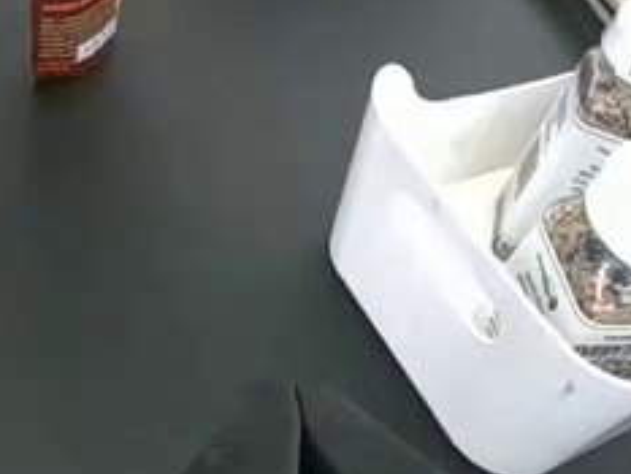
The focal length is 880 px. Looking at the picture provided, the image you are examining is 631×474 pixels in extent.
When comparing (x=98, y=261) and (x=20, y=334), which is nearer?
(x=20, y=334)

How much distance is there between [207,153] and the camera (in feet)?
1.228

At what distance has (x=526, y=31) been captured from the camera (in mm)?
503

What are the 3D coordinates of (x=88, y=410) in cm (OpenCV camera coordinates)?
(-7.6, 5.8, 28.4)

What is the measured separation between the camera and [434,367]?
1.024ft

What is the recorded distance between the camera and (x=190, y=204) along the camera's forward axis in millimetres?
354

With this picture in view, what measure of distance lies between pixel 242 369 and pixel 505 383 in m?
0.091

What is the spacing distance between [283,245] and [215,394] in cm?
7.6

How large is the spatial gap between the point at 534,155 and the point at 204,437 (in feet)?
0.557

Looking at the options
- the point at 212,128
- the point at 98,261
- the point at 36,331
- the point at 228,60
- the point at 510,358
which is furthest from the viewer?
the point at 228,60

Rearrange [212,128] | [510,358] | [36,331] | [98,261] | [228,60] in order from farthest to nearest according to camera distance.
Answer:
[228,60], [212,128], [98,261], [36,331], [510,358]

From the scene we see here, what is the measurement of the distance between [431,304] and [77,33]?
0.604 ft

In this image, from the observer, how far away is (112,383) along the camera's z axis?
11.55 inches

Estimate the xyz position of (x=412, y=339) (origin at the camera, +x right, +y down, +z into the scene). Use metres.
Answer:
(0.034, 0.037, 0.319)

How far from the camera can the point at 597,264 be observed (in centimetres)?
26.2

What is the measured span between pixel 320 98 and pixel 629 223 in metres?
0.193

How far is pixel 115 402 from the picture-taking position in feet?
0.950

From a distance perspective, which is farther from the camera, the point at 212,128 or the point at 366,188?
the point at 212,128

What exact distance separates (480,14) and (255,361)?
0.895 ft

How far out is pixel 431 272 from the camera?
0.976 feet

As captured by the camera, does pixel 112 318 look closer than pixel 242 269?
Yes

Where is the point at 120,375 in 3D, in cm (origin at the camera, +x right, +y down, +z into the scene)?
(-6.7, 4.8, 29.6)

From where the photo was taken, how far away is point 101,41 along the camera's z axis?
0.376 m
